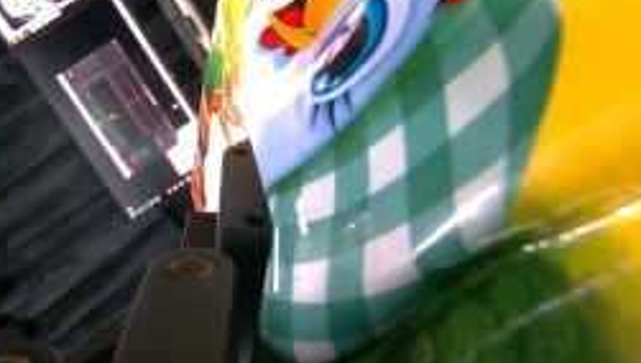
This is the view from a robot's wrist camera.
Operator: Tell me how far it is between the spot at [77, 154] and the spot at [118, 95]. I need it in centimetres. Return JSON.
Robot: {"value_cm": 65}
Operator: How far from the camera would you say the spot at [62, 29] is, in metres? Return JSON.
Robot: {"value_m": 1.65}
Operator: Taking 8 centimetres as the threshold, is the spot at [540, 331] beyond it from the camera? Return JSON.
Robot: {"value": false}
